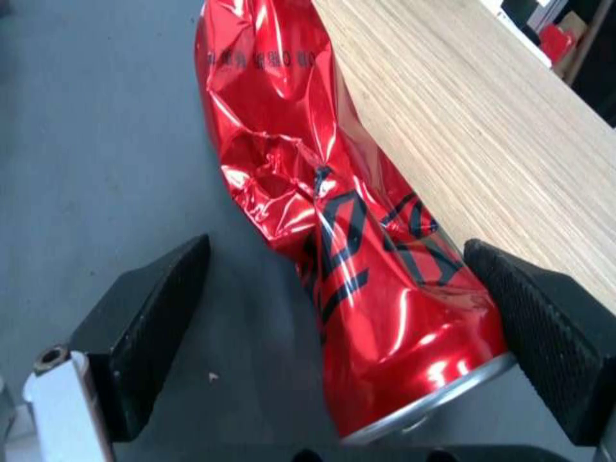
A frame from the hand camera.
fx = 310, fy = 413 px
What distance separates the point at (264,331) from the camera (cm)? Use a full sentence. The point at (264,331) appears at a camera distance of 11.9 cm.
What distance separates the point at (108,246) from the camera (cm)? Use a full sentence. The point at (108,246) appears at a camera distance of 11.4 cm.
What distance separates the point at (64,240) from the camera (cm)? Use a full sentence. The point at (64,240) appears at a camera distance of 11.1 cm.
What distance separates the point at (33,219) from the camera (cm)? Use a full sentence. The point at (33,219) appears at a camera distance of 11.1 cm.
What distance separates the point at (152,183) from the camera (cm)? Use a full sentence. The point at (152,183) appears at a camera distance of 12.7 cm.
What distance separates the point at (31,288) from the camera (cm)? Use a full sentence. The point at (31,288) appears at a camera distance of 10.3 cm.
